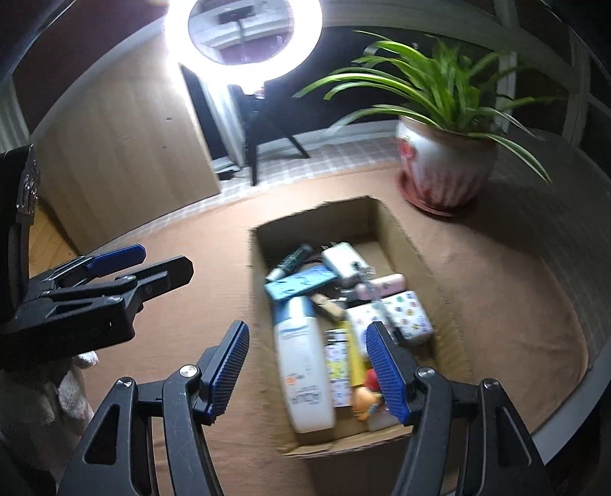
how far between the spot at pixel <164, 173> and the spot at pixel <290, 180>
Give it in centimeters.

29.0 centimeters

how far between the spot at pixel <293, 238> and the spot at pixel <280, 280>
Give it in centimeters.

6.4 centimeters

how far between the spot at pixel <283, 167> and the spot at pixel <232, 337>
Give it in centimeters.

48.4 centimeters

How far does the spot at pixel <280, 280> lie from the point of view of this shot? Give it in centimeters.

About 28.0 centimeters from the camera.

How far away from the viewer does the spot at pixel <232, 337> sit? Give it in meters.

Its depth is about 0.095 meters.

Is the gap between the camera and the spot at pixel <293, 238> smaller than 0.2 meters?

no

